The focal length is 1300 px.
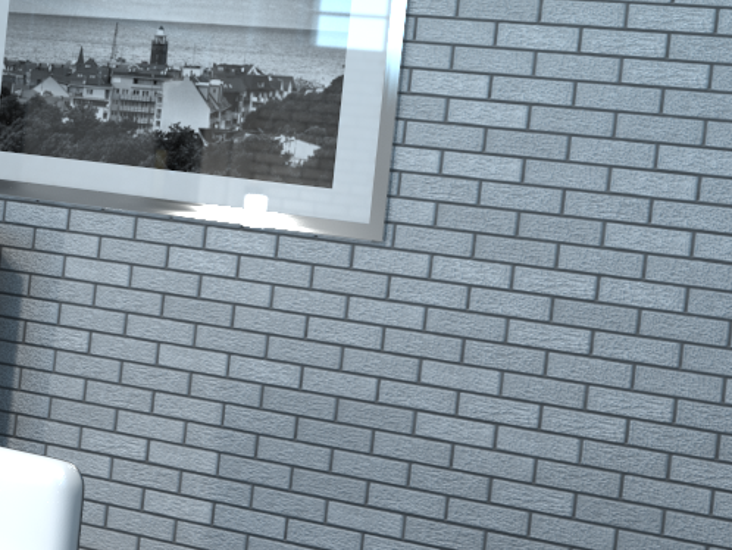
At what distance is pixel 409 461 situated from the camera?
363 centimetres

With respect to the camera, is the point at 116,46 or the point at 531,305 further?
the point at 116,46

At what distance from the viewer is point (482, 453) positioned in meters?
3.54

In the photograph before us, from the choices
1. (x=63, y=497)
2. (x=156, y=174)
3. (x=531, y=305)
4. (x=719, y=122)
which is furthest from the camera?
(x=156, y=174)

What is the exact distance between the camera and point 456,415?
3565mm

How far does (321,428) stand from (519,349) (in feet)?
2.07

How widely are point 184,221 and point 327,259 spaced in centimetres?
47

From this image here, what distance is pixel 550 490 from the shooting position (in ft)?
11.4

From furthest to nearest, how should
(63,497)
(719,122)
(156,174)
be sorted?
1. (156,174)
2. (719,122)
3. (63,497)

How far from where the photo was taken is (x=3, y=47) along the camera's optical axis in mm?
4095

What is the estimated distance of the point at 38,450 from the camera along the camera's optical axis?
4116 millimetres

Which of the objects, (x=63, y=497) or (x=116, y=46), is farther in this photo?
(x=116, y=46)

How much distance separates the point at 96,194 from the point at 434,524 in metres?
1.40

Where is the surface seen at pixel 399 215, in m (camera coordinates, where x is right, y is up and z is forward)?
(0.09, 0.16, 3.61)

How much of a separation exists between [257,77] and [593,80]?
0.98 m

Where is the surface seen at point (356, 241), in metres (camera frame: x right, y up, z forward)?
(-0.03, 0.09, 3.66)

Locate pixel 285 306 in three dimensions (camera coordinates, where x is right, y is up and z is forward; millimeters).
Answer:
(-225, -88, 3760)

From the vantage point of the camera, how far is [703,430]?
10.8 ft

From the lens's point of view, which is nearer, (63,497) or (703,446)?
(63,497)

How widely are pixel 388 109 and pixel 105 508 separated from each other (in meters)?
1.48

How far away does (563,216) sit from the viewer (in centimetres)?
342

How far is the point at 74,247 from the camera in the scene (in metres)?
4.04

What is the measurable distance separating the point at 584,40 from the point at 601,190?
0.40m
